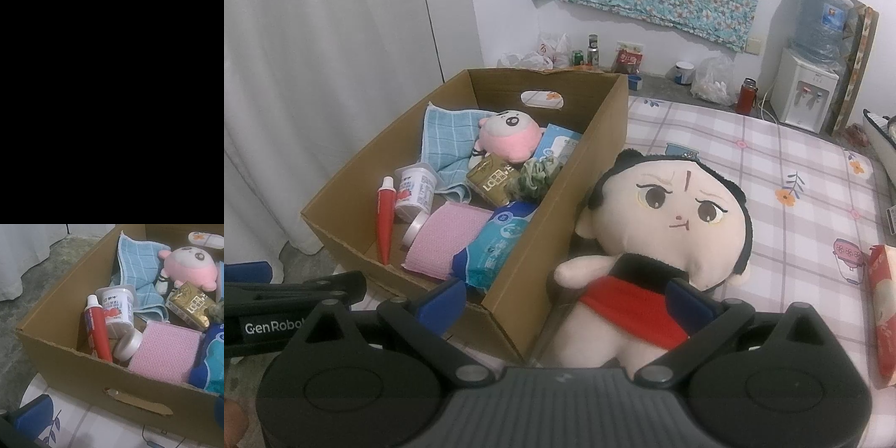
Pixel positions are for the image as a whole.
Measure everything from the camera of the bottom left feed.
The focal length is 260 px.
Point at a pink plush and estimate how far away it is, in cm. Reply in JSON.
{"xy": [189, 266], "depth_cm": 40.3}
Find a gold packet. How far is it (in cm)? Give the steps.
Position in the image: (190, 306)
Edge pixels: (174, 290), (208, 318)
Size in pixels = √((208 − 174)² + (318 − 290)²) = 44 px
True size ≈ 6.6 cm
Depth = focal length × true size / size in pixels = 260 × 6.6 / 44 = 39.0 cm
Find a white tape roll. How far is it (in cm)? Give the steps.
Position in the image: (128, 346)
Edge pixels: (116, 359), (139, 331)
Size in pixels = √((139 − 116)² + (359 − 331)²) = 36 px
True size ≈ 4.8 cm
Depth = focal length × true size / size in pixels = 260 × 4.8 / 36 = 34.7 cm
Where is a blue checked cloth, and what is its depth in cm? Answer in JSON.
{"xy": [134, 266], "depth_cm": 41.8}
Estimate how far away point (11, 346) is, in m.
0.930
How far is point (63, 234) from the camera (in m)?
1.418
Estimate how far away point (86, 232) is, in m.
1.448
